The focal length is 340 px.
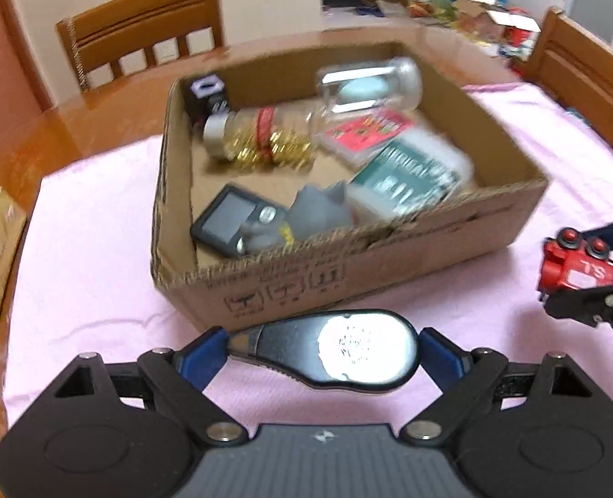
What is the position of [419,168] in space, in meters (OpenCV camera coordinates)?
(0.075, -0.054, 0.212)

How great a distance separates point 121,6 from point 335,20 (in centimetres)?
263.4

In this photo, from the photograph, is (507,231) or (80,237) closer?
(507,231)

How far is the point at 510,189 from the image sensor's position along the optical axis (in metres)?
0.172

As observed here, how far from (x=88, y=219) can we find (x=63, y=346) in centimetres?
12.8

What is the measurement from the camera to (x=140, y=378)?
8.6cm

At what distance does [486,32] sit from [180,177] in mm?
3212

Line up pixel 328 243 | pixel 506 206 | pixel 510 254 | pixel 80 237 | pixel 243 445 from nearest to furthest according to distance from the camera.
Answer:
1. pixel 243 445
2. pixel 328 243
3. pixel 506 206
4. pixel 510 254
5. pixel 80 237

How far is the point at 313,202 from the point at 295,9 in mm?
2013

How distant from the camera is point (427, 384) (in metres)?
0.189

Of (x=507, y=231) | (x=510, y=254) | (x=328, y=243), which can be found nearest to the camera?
(x=328, y=243)

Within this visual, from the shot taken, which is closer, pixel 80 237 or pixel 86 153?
pixel 80 237

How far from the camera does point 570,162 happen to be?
0.293 m

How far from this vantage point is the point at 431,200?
0.658 ft

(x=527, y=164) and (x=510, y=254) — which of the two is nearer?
(x=527, y=164)

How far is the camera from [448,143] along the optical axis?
11.22 inches

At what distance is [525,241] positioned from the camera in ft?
0.796

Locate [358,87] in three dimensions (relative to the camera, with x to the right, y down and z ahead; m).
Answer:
(0.052, -0.167, 0.318)

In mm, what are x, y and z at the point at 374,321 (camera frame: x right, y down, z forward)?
(28, 30, 137)

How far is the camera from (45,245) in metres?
0.267

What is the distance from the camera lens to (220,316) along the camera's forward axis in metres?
0.188

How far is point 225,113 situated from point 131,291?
0.542 ft

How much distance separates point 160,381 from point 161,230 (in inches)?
4.40
